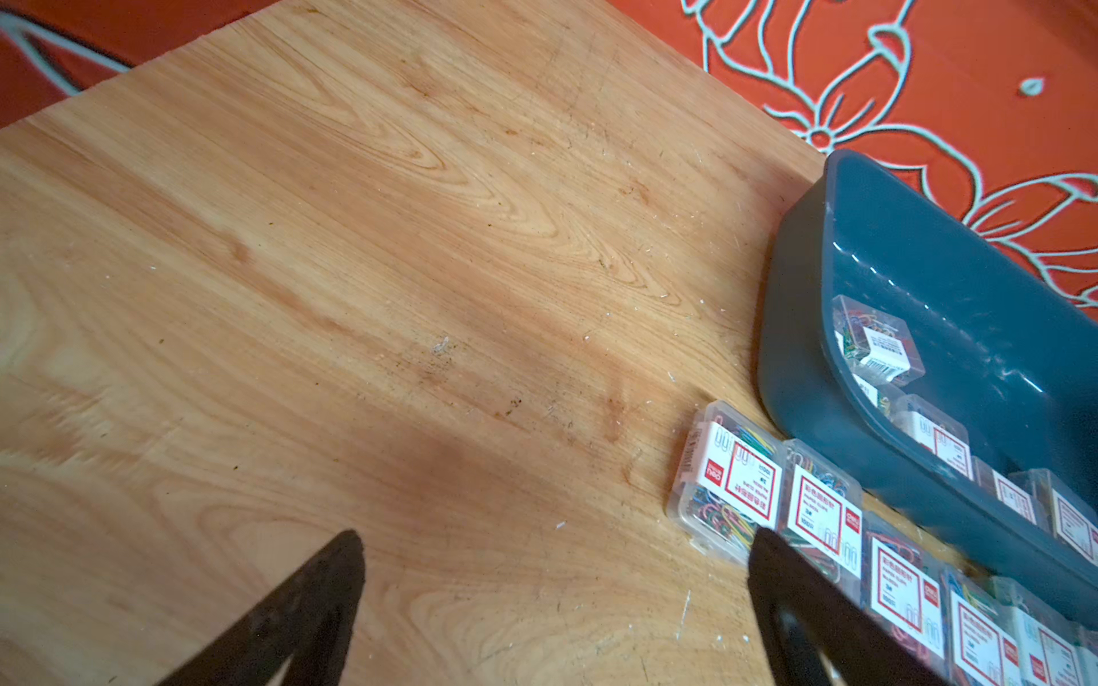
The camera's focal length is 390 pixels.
<question>How wide should I open the fingers to get around the box at (726,494)?
(A) 17.6 cm
(B) 5.4 cm
(C) 9.7 cm
(D) 31.9 cm</question>
<answer>(B) 5.4 cm</answer>
<question>Can you tell me whether the dark teal plastic tray or the box at (726,494) is closer to the camera?
(A) the box
(B) the dark teal plastic tray</question>
<answer>(A) the box</answer>
